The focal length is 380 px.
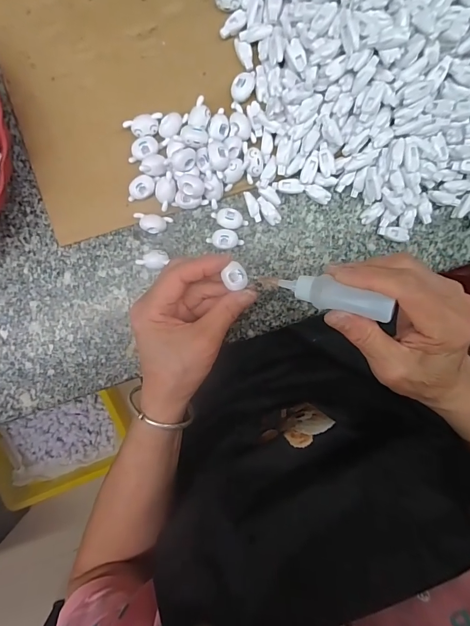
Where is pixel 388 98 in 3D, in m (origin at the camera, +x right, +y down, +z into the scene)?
(0.124, -0.173, 0.304)

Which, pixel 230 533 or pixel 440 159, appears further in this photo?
pixel 440 159

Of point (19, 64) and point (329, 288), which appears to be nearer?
point (329, 288)

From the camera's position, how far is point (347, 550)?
23.4 centimetres

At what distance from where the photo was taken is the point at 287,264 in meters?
0.360

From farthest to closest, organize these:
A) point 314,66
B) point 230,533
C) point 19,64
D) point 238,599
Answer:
point 19,64
point 314,66
point 230,533
point 238,599

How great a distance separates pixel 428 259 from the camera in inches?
14.07

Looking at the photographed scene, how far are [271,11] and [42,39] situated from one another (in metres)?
0.203

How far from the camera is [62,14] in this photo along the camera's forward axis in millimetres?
334

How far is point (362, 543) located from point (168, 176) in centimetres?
31.3

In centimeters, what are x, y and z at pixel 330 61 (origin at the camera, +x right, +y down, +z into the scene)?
(7.6, -20.0, 29.9)

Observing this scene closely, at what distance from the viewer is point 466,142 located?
0.326m

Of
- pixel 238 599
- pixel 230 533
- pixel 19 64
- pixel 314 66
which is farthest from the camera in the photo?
pixel 19 64

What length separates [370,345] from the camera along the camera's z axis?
0.766 feet

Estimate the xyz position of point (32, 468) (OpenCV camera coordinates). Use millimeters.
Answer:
(-604, 465, 1124)

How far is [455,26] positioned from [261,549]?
39.9cm

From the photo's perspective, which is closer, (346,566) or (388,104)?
(346,566)

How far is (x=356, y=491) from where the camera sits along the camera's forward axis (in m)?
0.260

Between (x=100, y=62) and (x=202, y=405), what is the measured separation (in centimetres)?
35.5

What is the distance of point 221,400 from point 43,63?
1.233 feet

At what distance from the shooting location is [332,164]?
0.329 meters

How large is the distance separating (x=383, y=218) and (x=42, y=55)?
34.2 centimetres

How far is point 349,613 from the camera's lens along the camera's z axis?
0.209m
